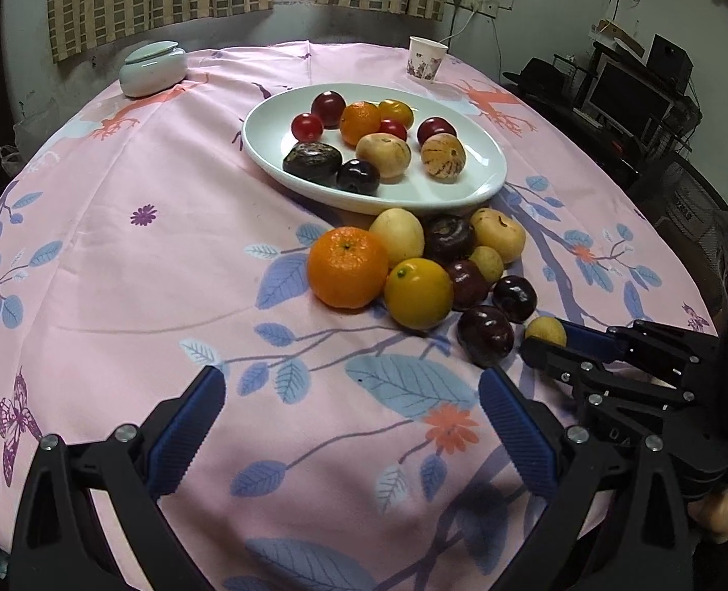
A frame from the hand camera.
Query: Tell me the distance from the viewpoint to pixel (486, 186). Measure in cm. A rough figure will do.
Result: 26
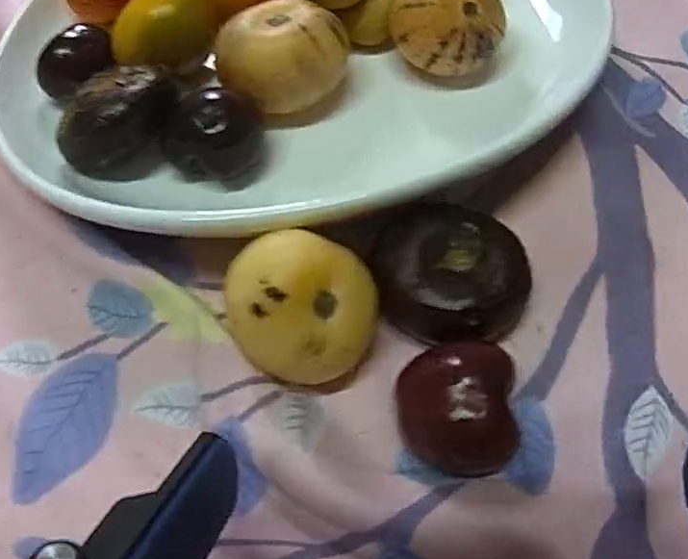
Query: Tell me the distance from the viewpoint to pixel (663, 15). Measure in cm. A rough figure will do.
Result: 24
